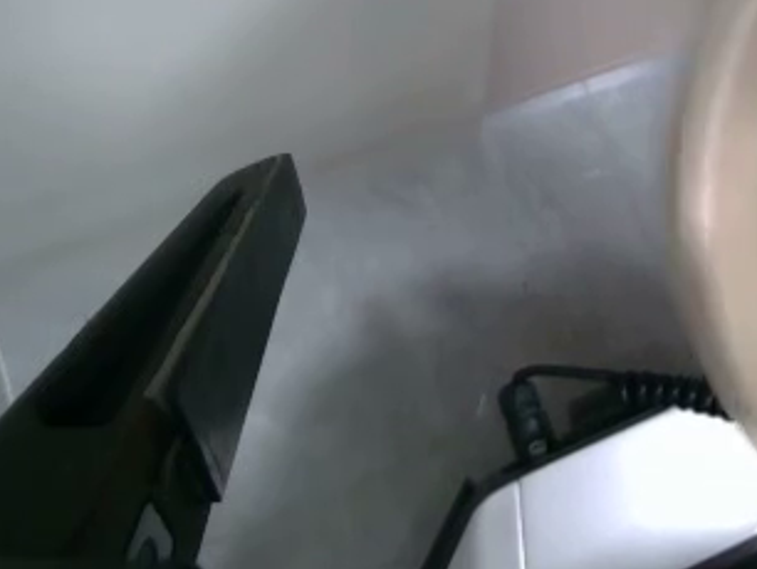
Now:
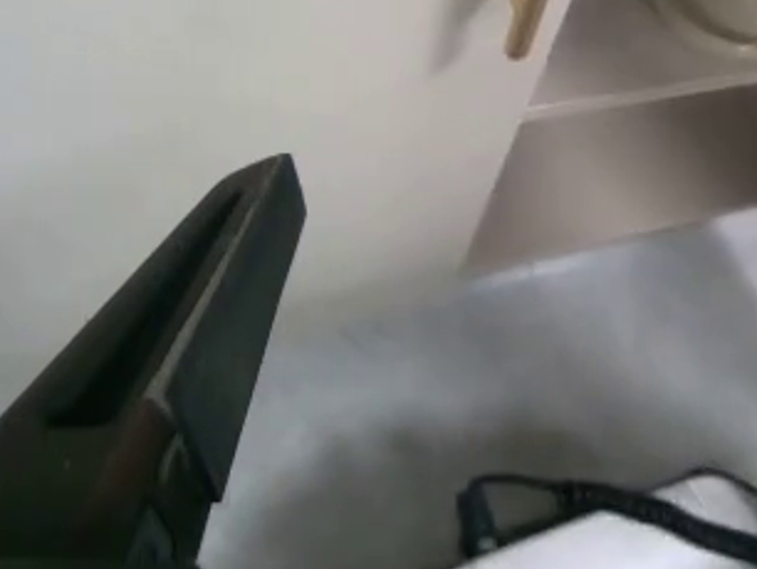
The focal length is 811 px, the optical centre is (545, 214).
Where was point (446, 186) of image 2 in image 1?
[418, 20]
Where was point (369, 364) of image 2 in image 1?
[401, 222]
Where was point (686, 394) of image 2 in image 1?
out of view
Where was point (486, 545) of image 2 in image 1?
[537, 451]
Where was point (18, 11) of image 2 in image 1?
out of view
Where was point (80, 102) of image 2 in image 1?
out of view
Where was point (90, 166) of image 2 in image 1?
out of view
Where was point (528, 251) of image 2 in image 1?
[571, 72]
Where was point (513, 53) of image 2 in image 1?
out of view
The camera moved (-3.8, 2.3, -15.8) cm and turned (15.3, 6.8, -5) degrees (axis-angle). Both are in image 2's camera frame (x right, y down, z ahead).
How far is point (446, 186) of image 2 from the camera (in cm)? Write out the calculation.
Match in image 1: (418, 20)
Lens distortion: small
Corrected for the turn = (418, 20) rotated by (-15.3, -6.8, 5) degrees = (330, 224)
Shift in x = 330 - 446 = -116 px
Pixels from centre = 330 - 545 = -215 px
Depth = (focal length * move right - pixels from centre * move ahead) / shift = (811 * (-3.8) - (-215) * (-15.8)) / (-116) = (-3081.8 - 3397) / (-116) = -6478.8 / (-116) = 55.9 cm
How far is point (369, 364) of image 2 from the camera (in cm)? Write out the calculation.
Match in image 1: (401, 222)
Lens distortion: small
Corrected for the turn = (401, 222) rotated by (-15.3, -6.8, 5) degrees = (281, 430)
Shift in x = 281 - 369 = -88 px
Pixels from centre = 281 - 545 = -264 px
Depth = (focal length * move right - pixels from centre * move ahead) / shift = (811 * (-3.8) - (-264) * (-15.8)) / (-88) = (-3081.8 - 4171.2) / (-88) = -7253 / (-88) = 82.4 cm
